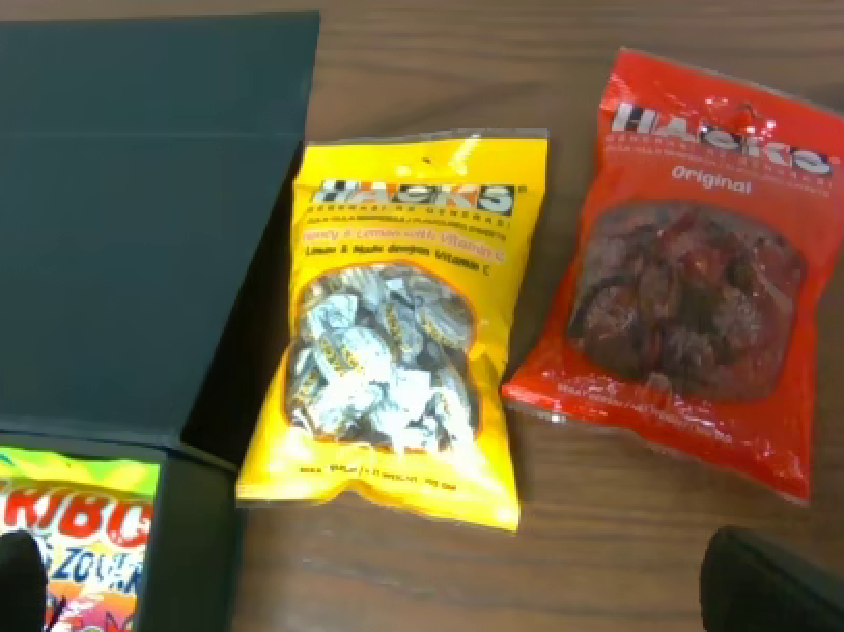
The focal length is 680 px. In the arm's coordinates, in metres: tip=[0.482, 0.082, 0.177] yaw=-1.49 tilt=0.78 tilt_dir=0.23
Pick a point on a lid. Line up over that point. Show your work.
Lid: at (61, 237)
Spot straight below the gripper: (432, 576)
Gap right in the picture ≈ -0.154 m
Gap up in the picture ≈ 0.138 m
Picture right, in the arm's axes = (cos(yaw), sin(yaw)) = (cos(-1.49), sin(-1.49)) = (0.081, -0.997)
Picture up, in the arm's axes = (-sin(yaw), cos(yaw)) = (0.997, 0.081)
Move = gap right · picture right + gap up · picture up = -0.154 · (0.081, -0.997) + 0.138 · (0.997, 0.081) = (0.125, 0.165) m
New position = tip + move = (0.482, 0.082) + (0.125, 0.165) = (0.607, 0.247) m
Distance to move = √(0.125² + 0.165²) = 0.207 m
Lined up before the move (within 0.02 m)? 0.207 ≥ 0.02, so no
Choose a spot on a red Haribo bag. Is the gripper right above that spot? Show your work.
Red Haribo bag: at (691, 268)
Spot straight below the gripper: (432, 576)
Gap right in the picture ≈ 0.103 m
Gap up in the picture ≈ 0.111 m
Picture right, in the arm's axes = (cos(yaw), sin(yaw)) = (cos(-1.49), sin(-1.49)) = (0.081, -0.997)
Picture up, in the arm's axes = (-sin(yaw), cos(yaw)) = (0.997, 0.081)
Move = gap right · picture right + gap up · picture up = 0.103 · (0.081, -0.997) + 0.111 · (0.997, 0.081) = (0.119, -0.094) m
New position = tip + move = (0.482, 0.082) + (0.119, -0.094) = (0.601, -0.012) m
Distance to move = √(0.119² + (-0.094)²) = 0.152 m
Lined up (within 0.02 m)? 0.152 ≥ 0.02, so no
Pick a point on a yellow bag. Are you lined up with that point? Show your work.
Yellow bag: at (401, 330)
Spot straight below the gripper: (432, 576)
Gap right in the picture ≈ -0.008 m
Gap up in the picture ≈ 0.090 m
Picture right, in the arm's axes = (cos(yaw), sin(yaw)) = (cos(-1.49), sin(-1.49)) = (0.081, -0.997)
Picture up, in the arm's axes = (-sin(yaw), cos(yaw)) = (0.997, 0.081)
Move = gap right · picture right + gap up · picture up = -0.008 · (0.081, -0.997) + 0.090 · (0.997, 0.081) = (0.089, 0.015) m
New position = tip + move = (0.482, 0.082) + (0.089, 0.015) = (0.571, 0.097) m
Distance to move = √(0.089² + 0.015²) = 0.090 m
Lined up (within 0.02 m)? 0.090 ≥ 0.02, so no
